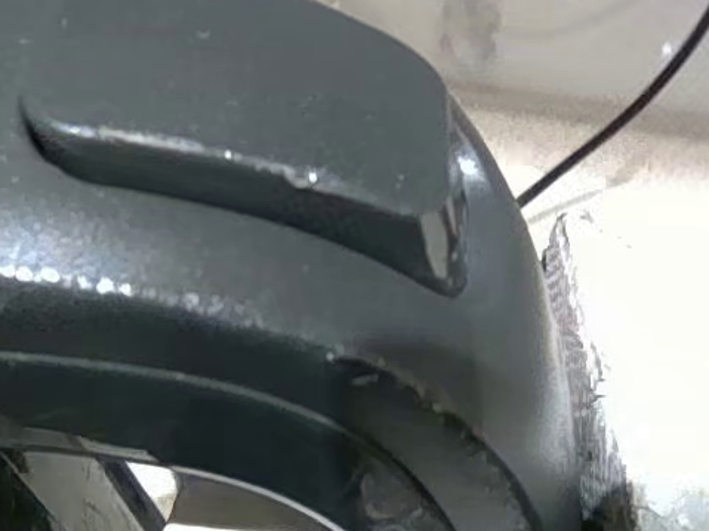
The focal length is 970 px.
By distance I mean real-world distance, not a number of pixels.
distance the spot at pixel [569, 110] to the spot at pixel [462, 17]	3.6 inches.
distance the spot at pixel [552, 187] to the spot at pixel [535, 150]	1.0 inches.
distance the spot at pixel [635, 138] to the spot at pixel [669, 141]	0.8 inches.
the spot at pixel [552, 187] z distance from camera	23.7 inches.
